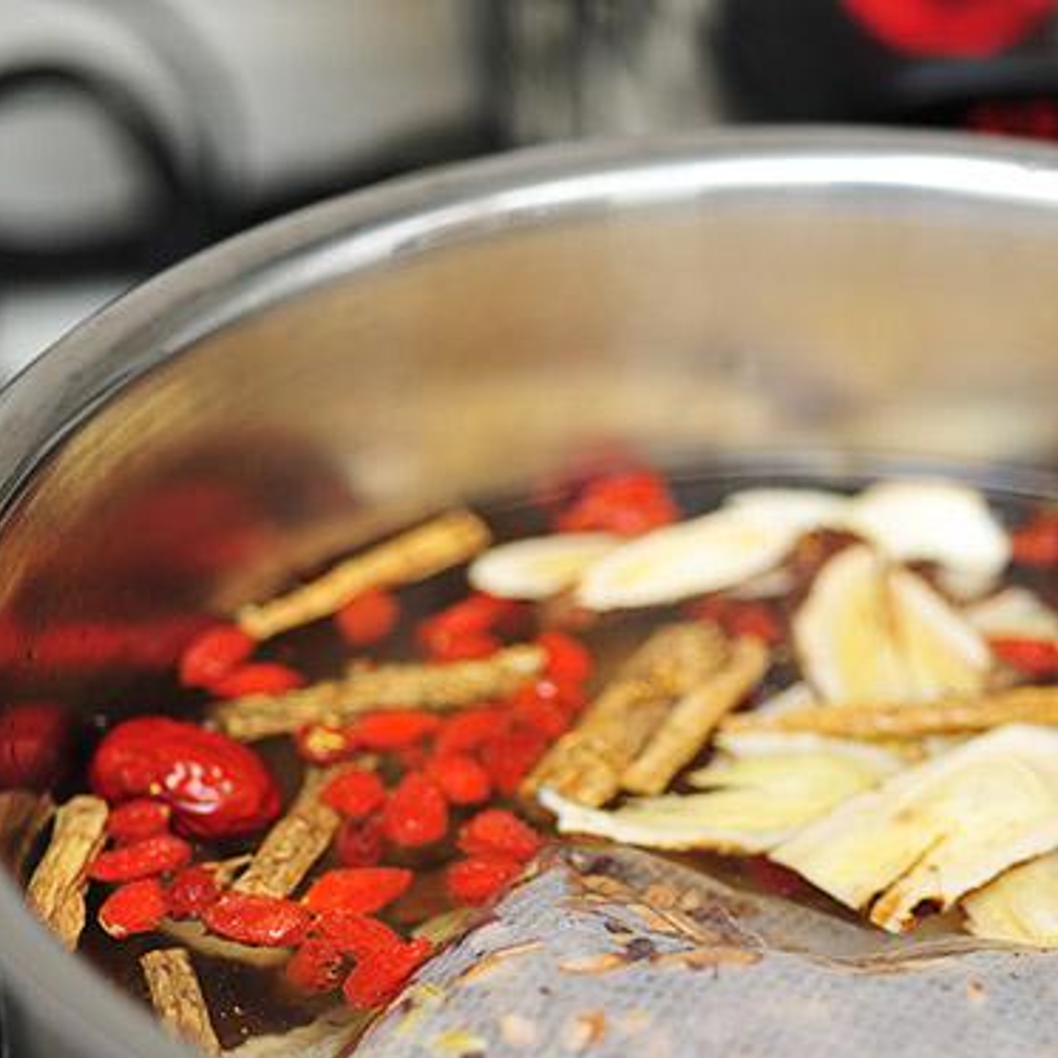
Prompt: How distant is the white dried slice at pixel (738, 798) from pixel (682, 659) in cm?
Response: around 3.7 centimetres

Prompt: depth from camera for the white dried slice at pixel (738, 798)
Measure in cm.
Response: around 52.0 centimetres

Prompt: Work out how far pixel (279, 736) is from pixel (1033, 622). Measure in cm.
Response: around 11.0 centimetres

Prompt: What's the depth to pixel (1033, 622) in cm?
Response: around 56.5 centimetres

Prompt: From where this photo was taken, how far away is pixel (682, 659) in cm?
Response: around 55.1 centimetres

